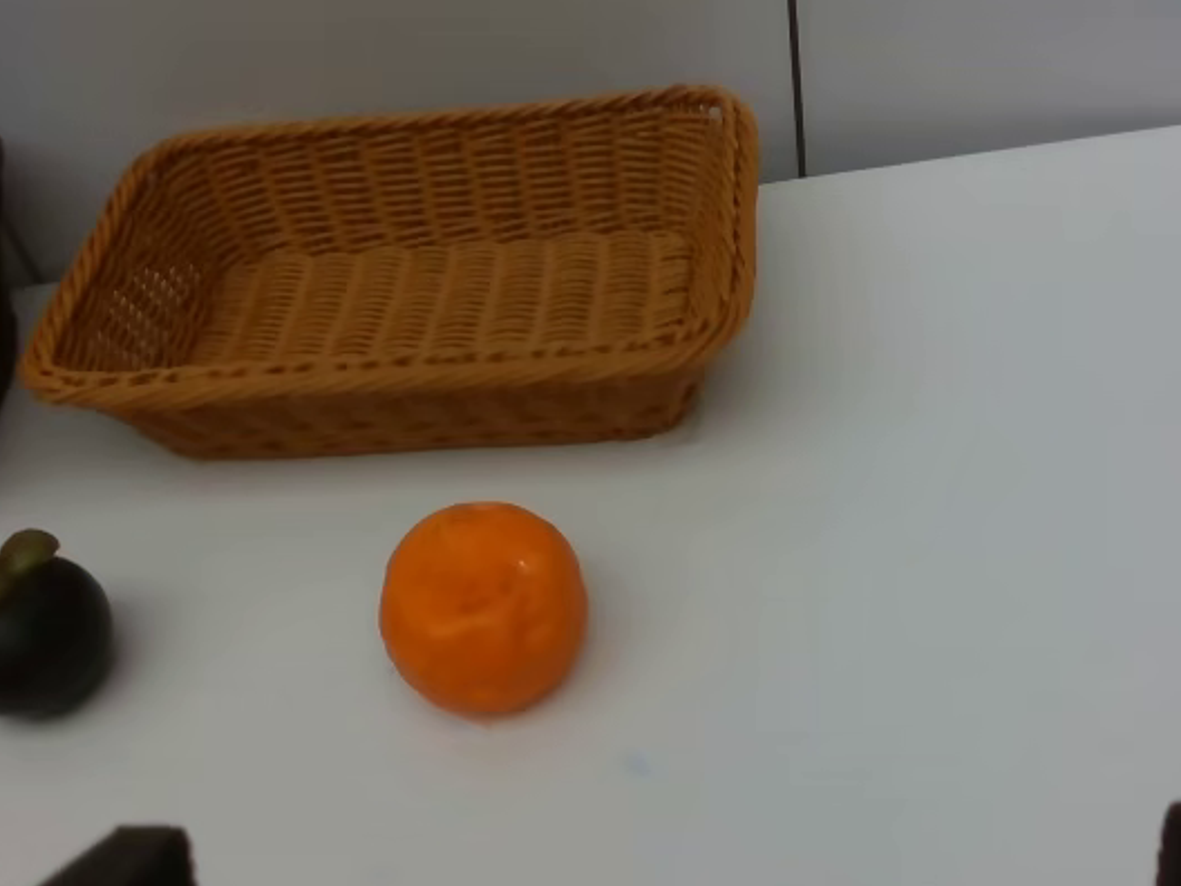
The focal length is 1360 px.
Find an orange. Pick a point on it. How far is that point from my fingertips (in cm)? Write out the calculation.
Where the fingertips would meet: at (666, 874), depth: about 12.0 cm
Orange: at (482, 607), depth: about 44.5 cm
Forward = object depth - fingertip depth = 44.5 - 12.0 = 32.5 cm
Right of the fingertips: about -5.3 cm
Down from the fingertips: about -0.6 cm
Distance = sqrt(forward^2 + right^2 + down^2) = sqrt(32.5^2 + (-5.3)^2 + (-0.6)^2) = 32.9 cm
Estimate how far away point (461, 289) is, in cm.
64.6
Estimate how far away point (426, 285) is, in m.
0.651
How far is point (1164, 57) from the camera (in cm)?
65.0
